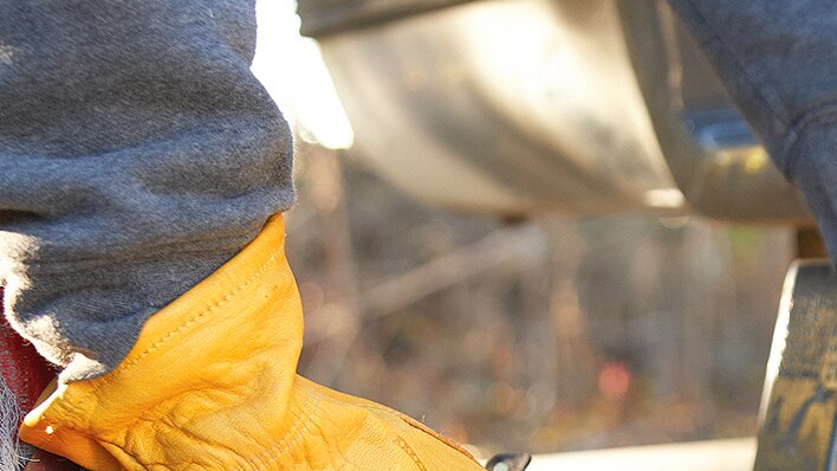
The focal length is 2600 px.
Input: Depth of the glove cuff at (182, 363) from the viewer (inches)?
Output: Looks like 40.5 inches.
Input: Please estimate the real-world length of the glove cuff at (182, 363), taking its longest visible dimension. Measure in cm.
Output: Around 11.5 centimeters, longest side.
